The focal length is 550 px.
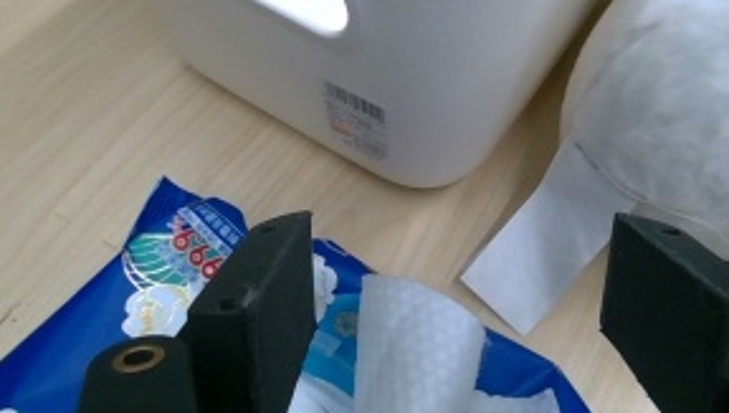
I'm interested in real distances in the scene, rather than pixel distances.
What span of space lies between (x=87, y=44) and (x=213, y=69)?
0.274 feet

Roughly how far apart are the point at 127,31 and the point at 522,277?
232 mm

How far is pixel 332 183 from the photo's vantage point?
0.248 metres

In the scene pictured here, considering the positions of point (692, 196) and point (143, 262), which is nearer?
point (692, 196)

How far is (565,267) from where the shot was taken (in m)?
0.201

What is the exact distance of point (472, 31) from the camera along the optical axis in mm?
154

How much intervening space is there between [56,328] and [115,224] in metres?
0.084

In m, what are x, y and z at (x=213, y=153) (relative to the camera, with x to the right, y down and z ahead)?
(-0.068, -0.024, 0.257)

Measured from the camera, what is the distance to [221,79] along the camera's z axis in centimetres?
25.6

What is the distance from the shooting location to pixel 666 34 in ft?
0.468

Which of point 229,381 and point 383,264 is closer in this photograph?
point 229,381

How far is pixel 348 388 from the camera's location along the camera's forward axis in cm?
16.3

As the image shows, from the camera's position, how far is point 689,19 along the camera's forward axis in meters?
0.140

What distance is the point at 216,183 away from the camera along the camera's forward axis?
24.9 centimetres

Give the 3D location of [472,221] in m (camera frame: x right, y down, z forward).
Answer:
(0.047, 0.007, 0.237)

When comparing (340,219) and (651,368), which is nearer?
(651,368)

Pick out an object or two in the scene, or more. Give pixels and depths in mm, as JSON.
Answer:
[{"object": "tissue pack", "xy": [408, 355], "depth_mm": 130}]

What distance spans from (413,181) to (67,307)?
0.130 metres
